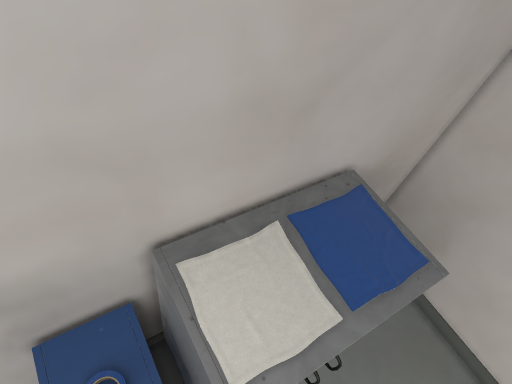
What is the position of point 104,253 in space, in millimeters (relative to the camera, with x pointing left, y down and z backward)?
(364, 148, -797)

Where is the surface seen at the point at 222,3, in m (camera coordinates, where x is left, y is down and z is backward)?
(0.048, -0.271, -0.477)

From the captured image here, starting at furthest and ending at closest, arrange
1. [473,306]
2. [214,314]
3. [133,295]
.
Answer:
[473,306], [133,295], [214,314]

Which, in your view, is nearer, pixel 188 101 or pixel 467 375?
pixel 188 101

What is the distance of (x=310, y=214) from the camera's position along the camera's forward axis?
1035mm

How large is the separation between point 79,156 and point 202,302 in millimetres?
452

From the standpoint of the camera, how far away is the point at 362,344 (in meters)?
1.722

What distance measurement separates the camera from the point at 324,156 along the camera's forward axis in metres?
1.029

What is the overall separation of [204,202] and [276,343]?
1.266 ft

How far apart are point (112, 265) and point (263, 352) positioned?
43.8 cm

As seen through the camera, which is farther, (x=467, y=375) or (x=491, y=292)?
(x=467, y=375)

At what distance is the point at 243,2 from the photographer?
49.3cm

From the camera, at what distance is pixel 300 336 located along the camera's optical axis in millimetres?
803

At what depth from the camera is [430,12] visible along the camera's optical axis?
756 millimetres

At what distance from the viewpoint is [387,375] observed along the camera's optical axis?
165.1 centimetres

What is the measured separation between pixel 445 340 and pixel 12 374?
1.975 m

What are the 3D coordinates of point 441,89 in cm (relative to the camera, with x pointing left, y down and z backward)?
(-62.3, -34.4, -111.3)

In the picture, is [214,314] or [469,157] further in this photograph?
[469,157]

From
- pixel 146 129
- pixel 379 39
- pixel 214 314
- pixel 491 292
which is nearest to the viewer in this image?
pixel 146 129

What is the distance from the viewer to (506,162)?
4.244 feet

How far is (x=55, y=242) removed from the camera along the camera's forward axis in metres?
0.675

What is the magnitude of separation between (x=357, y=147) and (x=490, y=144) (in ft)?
2.080

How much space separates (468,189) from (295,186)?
886 mm
